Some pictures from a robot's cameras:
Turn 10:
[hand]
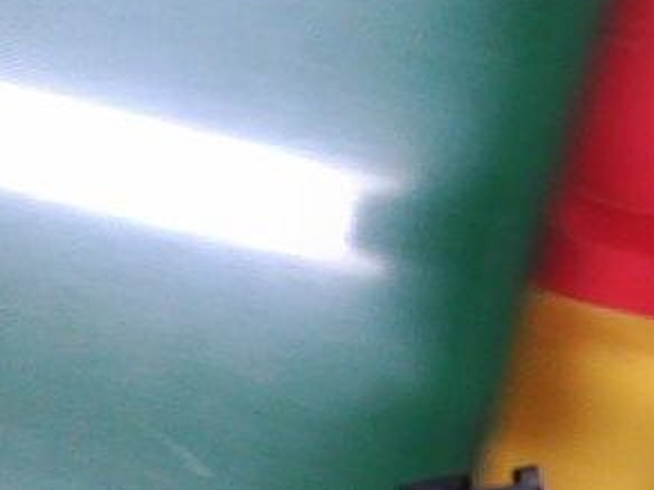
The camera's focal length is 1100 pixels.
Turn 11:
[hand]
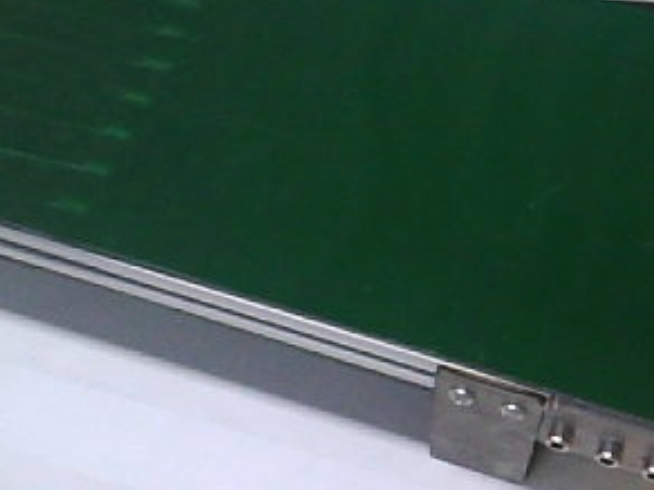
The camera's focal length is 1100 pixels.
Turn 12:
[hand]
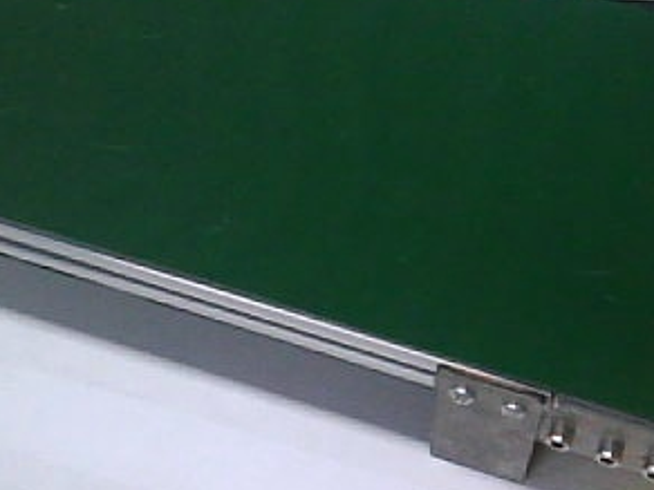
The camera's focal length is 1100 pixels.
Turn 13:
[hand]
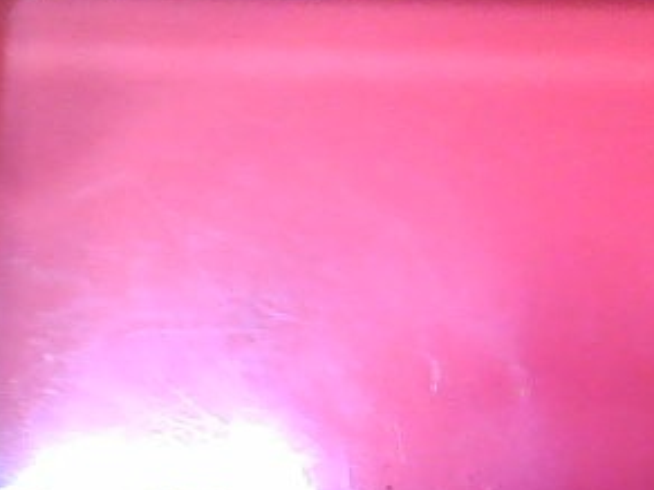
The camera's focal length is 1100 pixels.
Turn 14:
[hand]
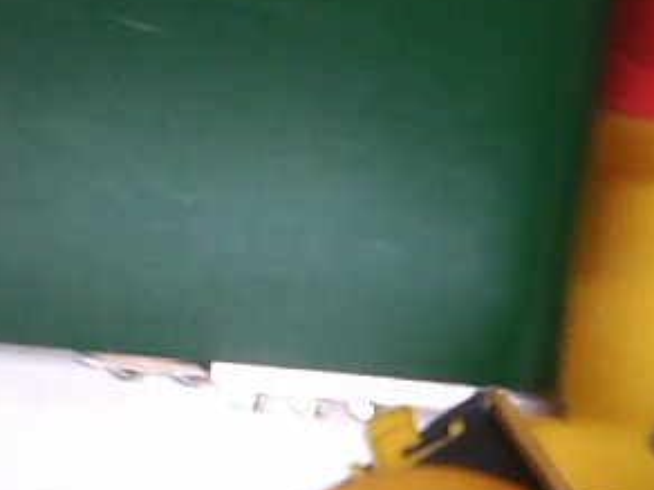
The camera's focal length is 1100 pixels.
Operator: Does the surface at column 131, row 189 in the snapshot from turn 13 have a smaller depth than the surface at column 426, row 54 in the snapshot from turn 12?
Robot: Yep
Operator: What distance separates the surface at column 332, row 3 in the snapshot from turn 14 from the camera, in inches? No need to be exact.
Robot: 10 inches
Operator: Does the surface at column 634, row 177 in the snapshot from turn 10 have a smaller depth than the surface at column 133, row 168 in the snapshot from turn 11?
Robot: Yep
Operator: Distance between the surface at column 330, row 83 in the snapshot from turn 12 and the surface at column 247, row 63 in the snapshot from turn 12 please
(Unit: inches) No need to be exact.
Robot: 1 inch
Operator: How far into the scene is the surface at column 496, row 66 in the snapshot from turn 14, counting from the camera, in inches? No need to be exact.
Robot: 10 inches
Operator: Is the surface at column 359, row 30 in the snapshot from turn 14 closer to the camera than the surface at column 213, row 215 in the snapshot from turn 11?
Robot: Yep
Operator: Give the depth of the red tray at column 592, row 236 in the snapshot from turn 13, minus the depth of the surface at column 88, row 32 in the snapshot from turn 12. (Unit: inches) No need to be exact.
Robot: -4 inches
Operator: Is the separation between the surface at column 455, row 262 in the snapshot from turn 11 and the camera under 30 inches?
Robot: Yep
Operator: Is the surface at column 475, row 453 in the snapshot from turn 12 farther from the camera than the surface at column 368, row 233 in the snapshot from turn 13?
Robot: Yep
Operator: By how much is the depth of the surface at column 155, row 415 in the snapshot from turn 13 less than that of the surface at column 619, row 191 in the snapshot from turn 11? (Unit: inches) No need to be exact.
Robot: 2 inches
